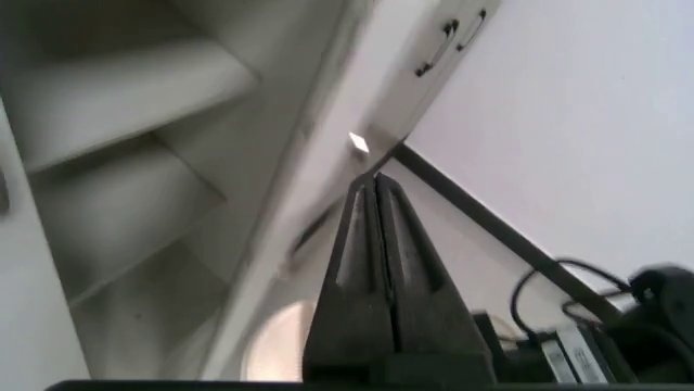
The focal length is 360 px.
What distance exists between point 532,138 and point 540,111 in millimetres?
82

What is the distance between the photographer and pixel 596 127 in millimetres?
970

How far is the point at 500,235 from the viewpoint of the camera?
45.62 inches

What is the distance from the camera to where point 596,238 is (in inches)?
43.13

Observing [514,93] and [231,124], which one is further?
[514,93]

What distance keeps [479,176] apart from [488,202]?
0.09m

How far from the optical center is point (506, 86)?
3.294 feet

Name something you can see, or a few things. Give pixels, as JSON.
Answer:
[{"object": "inner shelves", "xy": [129, 98]}]

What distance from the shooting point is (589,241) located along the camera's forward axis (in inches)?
43.54

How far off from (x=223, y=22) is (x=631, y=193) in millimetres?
1164

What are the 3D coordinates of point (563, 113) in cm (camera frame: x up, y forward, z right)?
(24.2, 97.7, 62.1)

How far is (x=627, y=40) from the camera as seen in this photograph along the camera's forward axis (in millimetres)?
842

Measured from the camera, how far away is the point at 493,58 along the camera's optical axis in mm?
986

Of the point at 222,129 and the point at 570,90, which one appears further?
the point at 570,90

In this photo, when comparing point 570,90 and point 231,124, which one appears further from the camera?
point 570,90

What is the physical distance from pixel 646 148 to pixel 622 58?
25.0 cm

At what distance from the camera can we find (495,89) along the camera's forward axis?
102.1cm

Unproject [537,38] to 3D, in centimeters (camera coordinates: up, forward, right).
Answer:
(44.0, 94.9, 53.2)
